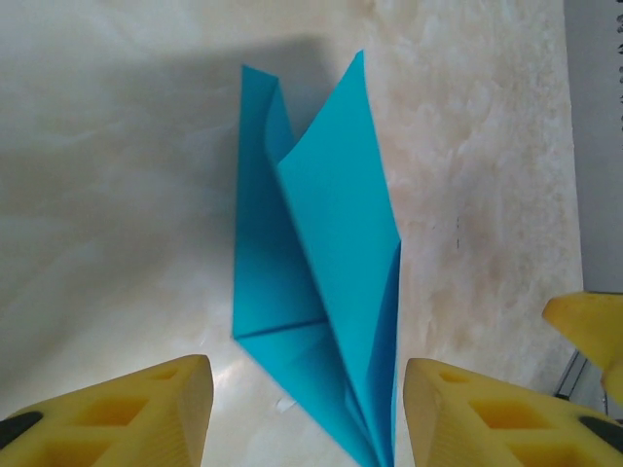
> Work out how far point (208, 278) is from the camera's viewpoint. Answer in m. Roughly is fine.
0.13 metres
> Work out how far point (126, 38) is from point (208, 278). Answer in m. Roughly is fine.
0.08 metres
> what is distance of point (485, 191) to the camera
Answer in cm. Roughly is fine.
29 centimetres
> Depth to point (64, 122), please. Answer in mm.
104 millimetres
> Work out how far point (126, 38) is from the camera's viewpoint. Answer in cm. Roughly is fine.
11 centimetres
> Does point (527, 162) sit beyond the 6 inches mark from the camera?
yep
